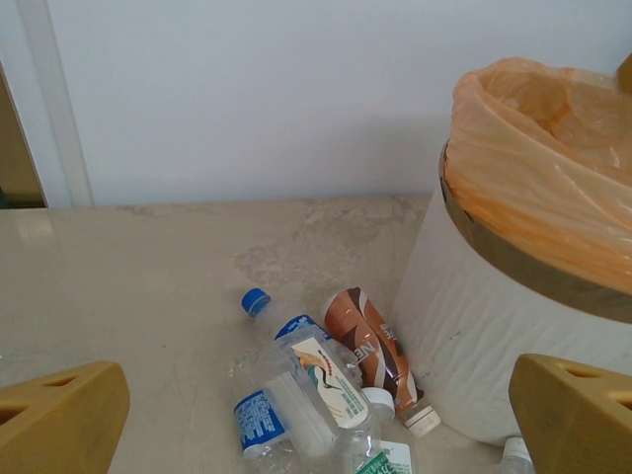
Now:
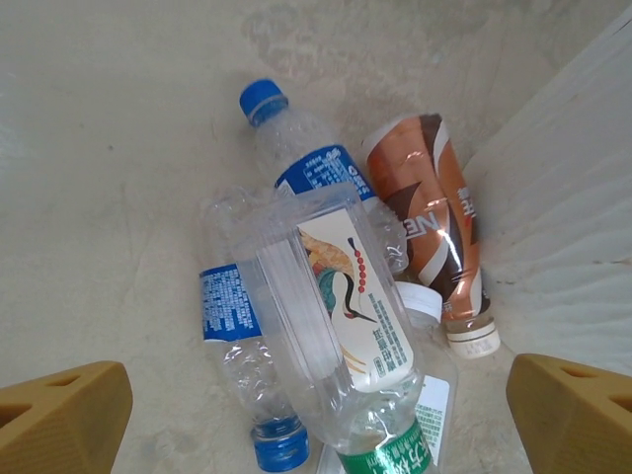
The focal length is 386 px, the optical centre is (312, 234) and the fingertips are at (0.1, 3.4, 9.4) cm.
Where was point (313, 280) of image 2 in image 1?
[304, 371]
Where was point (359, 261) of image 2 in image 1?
[326, 360]
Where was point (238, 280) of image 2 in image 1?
[261, 401]
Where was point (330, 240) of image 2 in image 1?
[308, 352]
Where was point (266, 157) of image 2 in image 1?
[263, 331]
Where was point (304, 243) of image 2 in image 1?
[296, 354]
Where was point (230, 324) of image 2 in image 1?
[260, 432]
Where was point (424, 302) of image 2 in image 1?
[378, 396]
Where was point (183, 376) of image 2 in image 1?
out of view
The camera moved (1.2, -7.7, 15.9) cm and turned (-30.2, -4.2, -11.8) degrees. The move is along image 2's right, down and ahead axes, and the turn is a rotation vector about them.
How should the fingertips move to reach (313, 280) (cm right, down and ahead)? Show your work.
Same point in image 1: (304, 371)
Lens distortion: small
Corrected for the turn = (304, 371) rotated by (30.2, 4.2, 11.8) degrees = (327, 161)
Parallax in y = 161 - 280 = -119 px
Pixels from centre = 161 - 234 = -73 px
Depth = (focal length * move down - pixels from centre * move ahead) / parallax = (386 * (-7.7) - (-73) * 15.9) / (-119) = (-2972.2 - (-1160.7)) / (-119) = -1811.5 / (-119) = 15.2 cm
Right of the camera = (x - centre x) * depth / focal length = (313 - 312) * 15.2 / 386 = 0.0 cm
Down from the camera = (y - centre y) * depth / focal length = (280 - 234) * 15.2 / 386 = 1.8 cm
Offset = (right, down, depth) - fingertips = (0.0, 1.8, 15.2) - (0.1, 3.4, 9.4) = (-0.1, -1.6, 5.8) cm
Is that point where the fingertips would close? no
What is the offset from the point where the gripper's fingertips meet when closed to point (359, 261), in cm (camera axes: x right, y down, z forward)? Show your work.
Same point in image 1: (326, 360)
Lens distortion: small
Corrected for the turn = (326, 360) rotated by (30.2, 4.2, 11.8) degrees = (350, 156)
Parallax in y = 156 - 261 = -105 px
Pixels from centre = 156 - 234 = -78 px
Depth = (focal length * move down - pixels from centre * move ahead) / parallax = (386 * (-7.7) - (-78) * 15.9) / (-105) = (-2972.2 - (-1240.2)) / (-105) = -1732 / (-105) = 16.5 cm
Right of the camera = (x - centre x) * depth / focal length = (359 - 312) * 16.5 / 386 = 2.0 cm
Down from the camera = (y - centre y) * depth / focal length = (261 - 234) * 16.5 / 386 = 1.2 cm
Offset = (right, down, depth) - fingertips = (2.0, 1.2, 16.5) - (0.1, 3.4, 9.4) = (1.9, -2.2, 7.1) cm
Is that point where the fingertips would close? no
